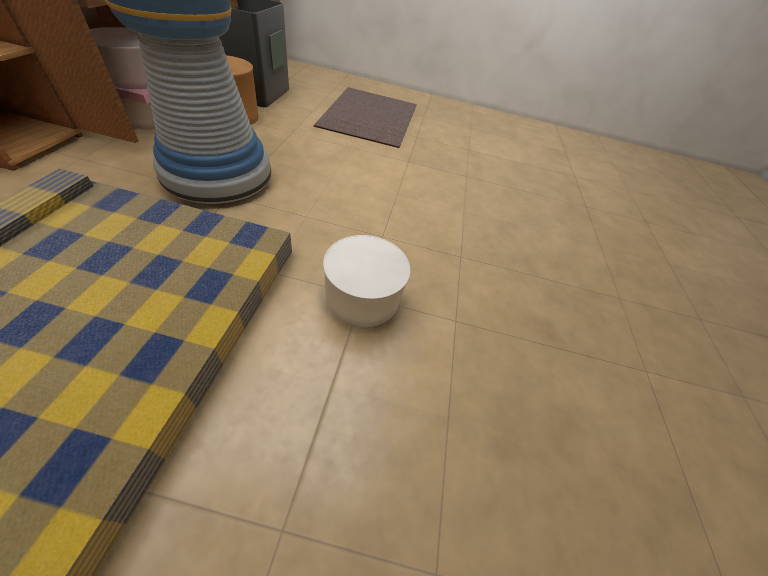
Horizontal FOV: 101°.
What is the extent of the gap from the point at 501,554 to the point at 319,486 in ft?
1.901

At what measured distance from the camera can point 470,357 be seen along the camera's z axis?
1.371m

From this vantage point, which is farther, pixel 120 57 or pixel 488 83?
pixel 488 83

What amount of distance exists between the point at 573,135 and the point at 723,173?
4.989ft

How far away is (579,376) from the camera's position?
1.392 metres

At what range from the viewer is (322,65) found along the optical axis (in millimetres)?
3414

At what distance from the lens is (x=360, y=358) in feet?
4.235

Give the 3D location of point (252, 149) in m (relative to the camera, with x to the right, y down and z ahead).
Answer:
(-0.713, -0.751, 1.729)

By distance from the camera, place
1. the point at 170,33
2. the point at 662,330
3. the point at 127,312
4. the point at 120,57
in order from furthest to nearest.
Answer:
the point at 120,57
the point at 662,330
the point at 170,33
the point at 127,312

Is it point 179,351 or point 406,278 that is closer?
point 179,351

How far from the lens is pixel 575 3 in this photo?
2681mm

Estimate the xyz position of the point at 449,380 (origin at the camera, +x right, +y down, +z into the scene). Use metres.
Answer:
(0.264, 0.373, 1.287)

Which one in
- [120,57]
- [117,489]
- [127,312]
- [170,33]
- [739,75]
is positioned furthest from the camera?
[739,75]

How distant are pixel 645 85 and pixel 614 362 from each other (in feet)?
9.925

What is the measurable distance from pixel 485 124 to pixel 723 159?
2.528 meters

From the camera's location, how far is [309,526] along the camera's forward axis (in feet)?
3.032

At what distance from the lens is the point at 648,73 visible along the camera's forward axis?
290.9cm

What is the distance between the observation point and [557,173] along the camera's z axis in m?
2.630

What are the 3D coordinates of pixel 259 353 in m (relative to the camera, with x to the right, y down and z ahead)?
(-0.484, 0.255, 1.240)

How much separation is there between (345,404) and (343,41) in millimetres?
3575

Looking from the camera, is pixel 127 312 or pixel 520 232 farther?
pixel 520 232

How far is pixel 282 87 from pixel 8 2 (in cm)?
159.7

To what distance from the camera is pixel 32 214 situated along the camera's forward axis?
1.300 metres
